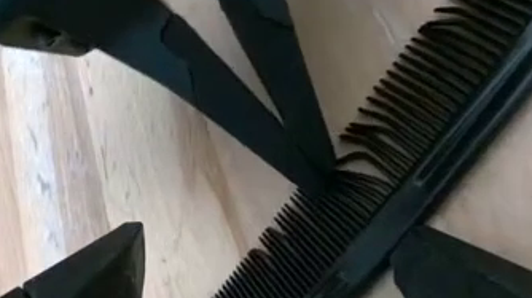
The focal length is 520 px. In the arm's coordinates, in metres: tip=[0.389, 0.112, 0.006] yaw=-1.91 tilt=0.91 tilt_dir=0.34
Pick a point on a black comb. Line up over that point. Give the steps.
Black comb: at (480, 56)
Where the gripper would land: (338, 258)
Gap right in the image ~ 0.039 m
Gap up in the image ~ 0.045 m
Image right, in the arm's axes = (cos(yaw), sin(yaw)) = (cos(-1.91), sin(-1.91)) = (-0.333, -0.943)
Image up, in the arm's axes = (-sin(yaw), cos(yaw)) = (0.943, -0.333)
Move = gap right * image right + gap up * image up = 0.039 * (-0.333, -0.943) + 0.045 * (0.943, -0.333) = (0.029, -0.052) m
New position = tip + move = (0.389, 0.112) + (0.029, -0.052) = (0.418, 0.060) m
Distance to move = sqrt(0.029**2 + (-0.052)**2) = 0.060 m
Lined up already (within 0.02 m)? 0.060 >= 0.02, so no
